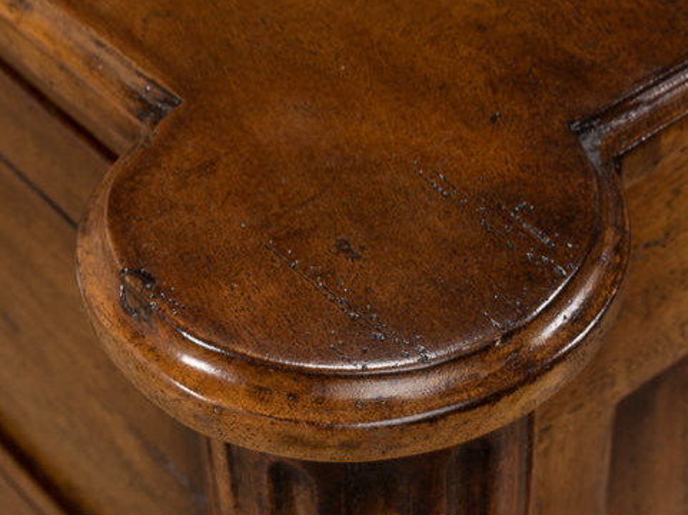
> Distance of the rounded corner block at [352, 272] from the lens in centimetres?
About 39.9 cm from the camera.
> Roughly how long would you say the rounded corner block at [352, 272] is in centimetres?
I make the rounded corner block at [352, 272] about 10.0 cm.
